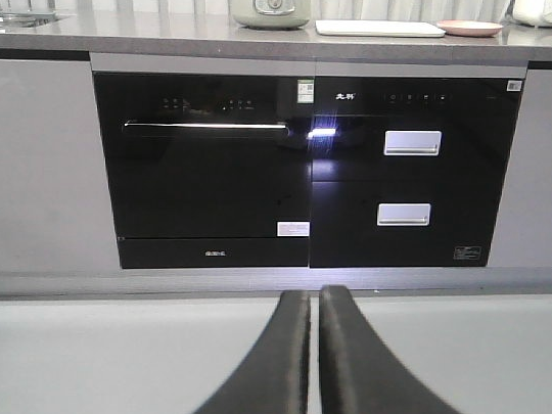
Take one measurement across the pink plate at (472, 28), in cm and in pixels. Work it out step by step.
True span ≈ 17.8 cm
Endpoints: (438, 27), (500, 30)
Span in pixels = sqrt((500 - 438)^2 + (30 - 27)^2) = 62 px
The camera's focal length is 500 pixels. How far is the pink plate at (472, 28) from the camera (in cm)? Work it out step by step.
Depth = focal length * true span / span in pixels = 500 * 17.8 / 62 = 143.5 cm
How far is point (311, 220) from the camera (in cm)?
157.0
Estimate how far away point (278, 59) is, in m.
1.35
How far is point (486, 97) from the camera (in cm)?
143.7
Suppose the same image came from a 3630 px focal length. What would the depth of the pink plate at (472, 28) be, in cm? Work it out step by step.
Depth = focal length * true span / span in pixels = 3630 * 17.8 / 62 = 1042.2 cm
